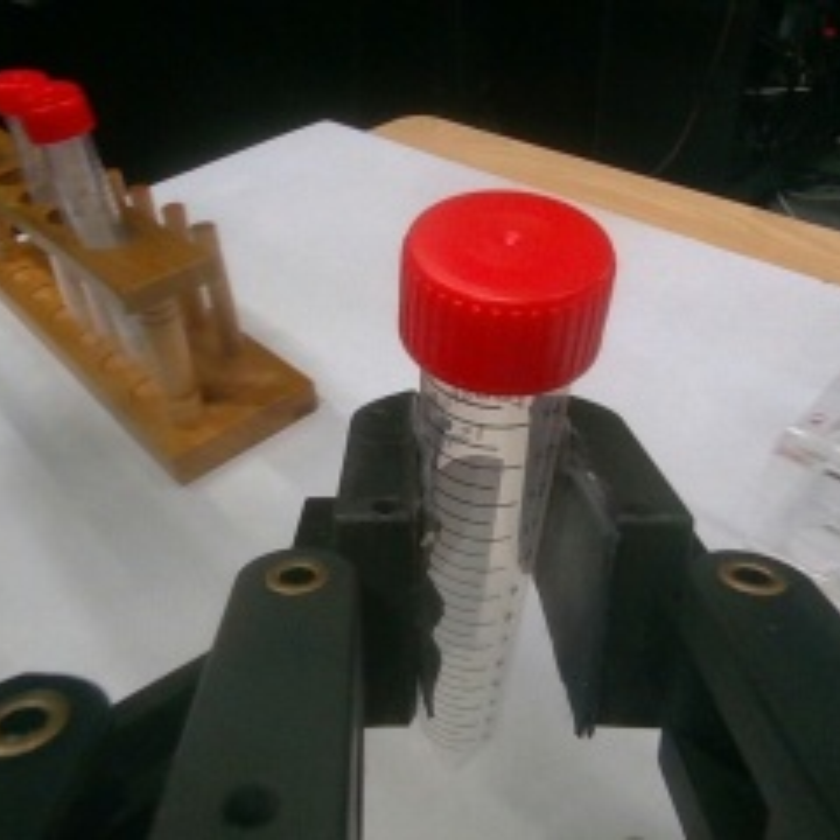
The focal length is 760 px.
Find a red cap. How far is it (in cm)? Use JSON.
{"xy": [505, 253], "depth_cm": 6.0}
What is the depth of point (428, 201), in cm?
47.6
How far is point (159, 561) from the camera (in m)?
0.267
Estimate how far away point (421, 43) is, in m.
1.529
